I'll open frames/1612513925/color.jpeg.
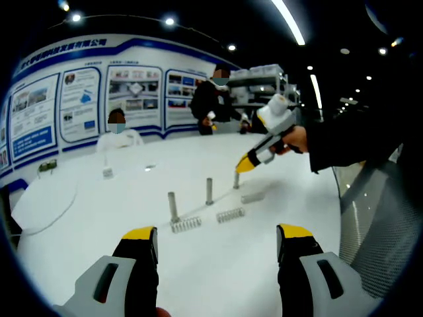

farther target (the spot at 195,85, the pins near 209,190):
The spot at 195,85
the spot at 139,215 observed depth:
0.8 feet
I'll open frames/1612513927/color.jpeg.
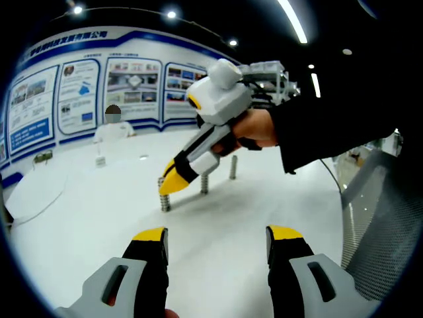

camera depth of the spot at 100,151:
1.7 feet
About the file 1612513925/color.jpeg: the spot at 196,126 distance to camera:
9.1 feet
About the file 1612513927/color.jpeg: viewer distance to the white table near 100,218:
0.5 feet
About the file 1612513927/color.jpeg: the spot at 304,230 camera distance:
0.6 feet
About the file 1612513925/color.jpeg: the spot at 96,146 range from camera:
4.9 feet
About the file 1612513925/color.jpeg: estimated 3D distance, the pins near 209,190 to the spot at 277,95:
0.8 feet
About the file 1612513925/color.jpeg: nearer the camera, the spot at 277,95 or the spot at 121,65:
The spot at 277,95
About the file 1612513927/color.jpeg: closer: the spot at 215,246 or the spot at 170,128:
The spot at 215,246
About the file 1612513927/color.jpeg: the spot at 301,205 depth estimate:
0.8 feet
